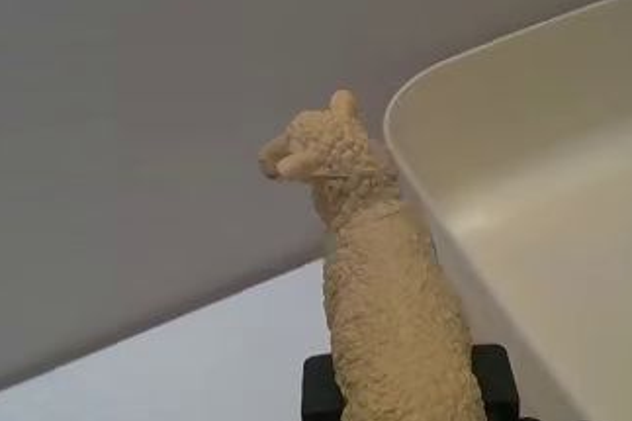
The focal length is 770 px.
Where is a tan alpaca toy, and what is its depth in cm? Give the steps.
Position in the image: (382, 314)
Endpoints: (328, 331), (454, 296)
Apparent span = √((454 - 328)² + (331 - 296)²) = 131 px
Actual span ≈ 2.8 cm
Distance from the camera = focal length × actual span / apparent span = 770 × 2.8 / 131 = 16.5 cm
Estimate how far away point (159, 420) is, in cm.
32.2
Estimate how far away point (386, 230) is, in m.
0.166
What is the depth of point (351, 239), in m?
0.166
